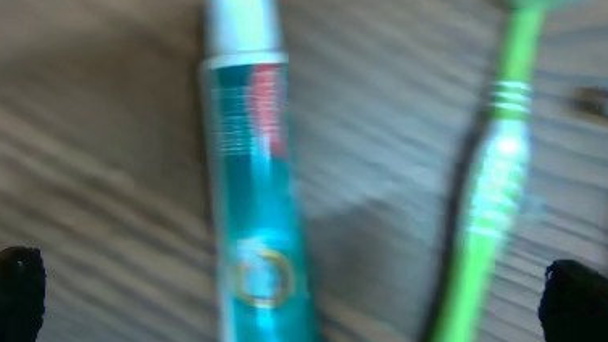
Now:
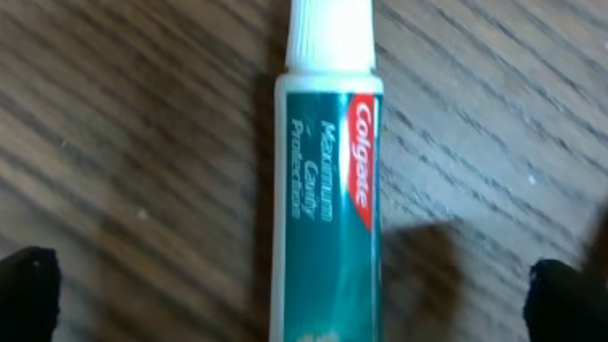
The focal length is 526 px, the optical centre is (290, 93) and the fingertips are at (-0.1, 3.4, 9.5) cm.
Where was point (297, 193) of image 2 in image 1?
[225, 139]
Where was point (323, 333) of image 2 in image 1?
[252, 234]
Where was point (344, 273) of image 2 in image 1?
[266, 190]
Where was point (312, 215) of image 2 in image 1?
[236, 153]
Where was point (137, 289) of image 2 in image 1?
[122, 229]
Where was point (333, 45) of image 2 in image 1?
[242, 32]
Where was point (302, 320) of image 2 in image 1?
[237, 227]
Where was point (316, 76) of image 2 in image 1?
[231, 55]
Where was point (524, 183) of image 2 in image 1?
[406, 122]
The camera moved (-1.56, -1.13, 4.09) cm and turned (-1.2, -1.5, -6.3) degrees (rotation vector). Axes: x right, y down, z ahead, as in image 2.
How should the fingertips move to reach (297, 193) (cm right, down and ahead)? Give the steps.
In image 1: (225, 139)
Lens distortion: small
With the camera's turn undone = (225, 139) rotated by (1.2, 1.5, 6.3) degrees = (235, 121)
Disparity in y = 121 − 193 = -72 px
Pixels from centre = 121 − 93 = 28 px
Depth = (focal length × move down − pixels from centre × move ahead) ÷ disparity = (526 × (-1.13) − 28 × 4.09) ÷ (-72) = (-594.38 − 114.52) ÷ (-72) = -708.9 ÷ (-72) = 9.8 cm
Right of the camera = (x − centre x) × depth ÷ focal length = (297 − 290) × 9.8 ÷ 526 = 0.1 cm
Down from the camera = (y − centre y) × depth ÷ focal length = (193 − 93) × 9.8 ÷ 526 = 1.9 cm
From the fingertips = (right, down, depth) − fingertips = (0.1, 1.9, 9.8) − (-0.1, 3.4, 9.5) = (0.2, -1.5, 0.3) cm
Would closing now pinch that exact spot? maybe
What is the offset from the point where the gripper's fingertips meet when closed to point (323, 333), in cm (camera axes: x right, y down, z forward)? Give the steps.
In image 1: (252, 234)
Lens distortion: small
With the camera's turn undone = (252, 234) rotated by (1.2, 1.5, 6.3) degrees = (251, 218)
Disparity in y = 218 − 333 = -115 px
Pixels from centre = 218 − 93 = 125 px
Depth = (focal length × move down − pixels from centre × move ahead) ÷ disparity = (526 × (-1.13) − 125 × 4.09) ÷ (-115) = (-594.38 − 511.25) ÷ (-115) = -1105.63 ÷ (-115) = 9.6 cm
Right of the camera = (x − centre x) × depth ÷ focal length = (323 − 290) × 9.6 ÷ 526 = 0.6 cm
Down from the camera = (y − centre y) × depth ÷ focal length = (333 − 93) × 9.6 ÷ 526 = 4.4 cm
From the fingertips = (right, down, depth) − fingertips = (0.6, 4.4, 9.6) − (-0.1, 3.4, 9.5) = (0.7, 1.0, 0.1) cm
Would closing now pinch that exact spot? yes
